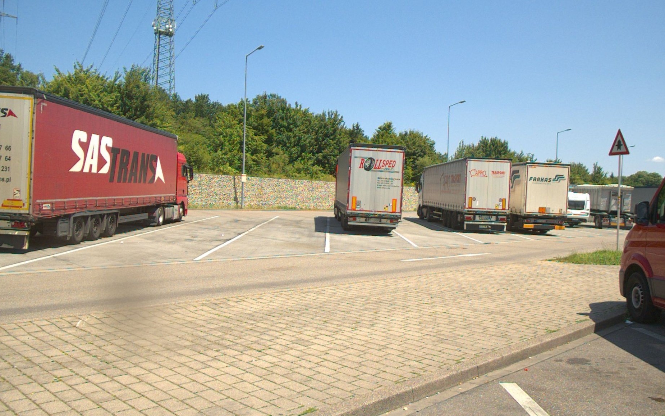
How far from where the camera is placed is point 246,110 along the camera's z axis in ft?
180

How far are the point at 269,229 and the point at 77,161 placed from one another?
11.2 m

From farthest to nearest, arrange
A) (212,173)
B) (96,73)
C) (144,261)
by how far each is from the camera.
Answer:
(212,173), (96,73), (144,261)

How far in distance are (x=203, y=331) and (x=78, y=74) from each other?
4206 centimetres

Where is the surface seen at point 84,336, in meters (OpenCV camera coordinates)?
(-2.52, 1.24, 5.92)

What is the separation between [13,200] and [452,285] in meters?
11.3

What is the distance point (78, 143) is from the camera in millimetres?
17258

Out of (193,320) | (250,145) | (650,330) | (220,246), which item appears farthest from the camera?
(250,145)

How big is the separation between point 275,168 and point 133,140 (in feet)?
103

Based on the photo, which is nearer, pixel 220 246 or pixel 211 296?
pixel 211 296

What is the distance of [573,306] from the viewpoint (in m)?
8.51

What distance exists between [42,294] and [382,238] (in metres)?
17.1

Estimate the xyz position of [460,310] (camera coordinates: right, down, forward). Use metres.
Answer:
(1.76, 1.34, 7.92)

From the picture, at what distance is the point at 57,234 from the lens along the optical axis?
16.4m

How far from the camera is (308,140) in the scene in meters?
57.7

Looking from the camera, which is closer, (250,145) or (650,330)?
(650,330)

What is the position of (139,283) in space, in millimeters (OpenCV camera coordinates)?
(-3557, 1319, 10747)

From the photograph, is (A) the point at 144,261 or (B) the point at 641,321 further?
(A) the point at 144,261

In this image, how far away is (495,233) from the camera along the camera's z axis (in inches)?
1260

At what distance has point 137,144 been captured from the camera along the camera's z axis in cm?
2227

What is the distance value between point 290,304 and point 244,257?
878 cm

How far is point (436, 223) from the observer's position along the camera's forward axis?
3926 centimetres

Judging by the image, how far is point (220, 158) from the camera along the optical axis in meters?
50.2
